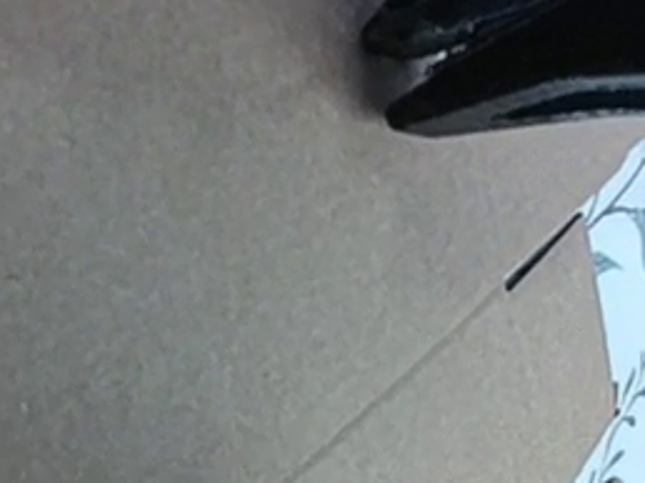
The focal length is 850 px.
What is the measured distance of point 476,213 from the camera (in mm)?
156

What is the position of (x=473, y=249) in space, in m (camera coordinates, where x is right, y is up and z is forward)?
(0.028, -0.001, 0.157)

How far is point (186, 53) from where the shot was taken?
107 millimetres

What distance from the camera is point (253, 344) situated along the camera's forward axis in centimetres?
11.7

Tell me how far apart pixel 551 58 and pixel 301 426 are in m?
0.063

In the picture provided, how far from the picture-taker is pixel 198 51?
0.108 metres

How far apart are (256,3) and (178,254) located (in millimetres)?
37

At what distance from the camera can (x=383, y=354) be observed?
0.138 m

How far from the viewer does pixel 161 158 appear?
0.343 feet

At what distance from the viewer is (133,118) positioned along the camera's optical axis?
0.101m

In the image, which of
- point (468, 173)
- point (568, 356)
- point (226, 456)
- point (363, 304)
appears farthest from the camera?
point (568, 356)

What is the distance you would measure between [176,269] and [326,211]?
0.094 ft

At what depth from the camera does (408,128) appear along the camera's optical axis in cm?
12.6

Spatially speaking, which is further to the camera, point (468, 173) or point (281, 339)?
point (468, 173)

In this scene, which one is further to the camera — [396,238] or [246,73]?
[396,238]

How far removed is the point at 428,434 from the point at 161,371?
0.060 meters

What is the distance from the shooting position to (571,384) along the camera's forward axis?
0.189 meters

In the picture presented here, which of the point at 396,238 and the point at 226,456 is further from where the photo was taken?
the point at 396,238

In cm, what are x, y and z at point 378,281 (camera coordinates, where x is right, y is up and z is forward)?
(0.9, -0.6, 13.7)

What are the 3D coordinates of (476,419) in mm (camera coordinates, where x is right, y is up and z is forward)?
(30, -34, 160)

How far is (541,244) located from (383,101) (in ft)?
0.192

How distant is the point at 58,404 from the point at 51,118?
33mm

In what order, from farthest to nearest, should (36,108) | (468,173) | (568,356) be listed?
(568,356) > (468,173) > (36,108)
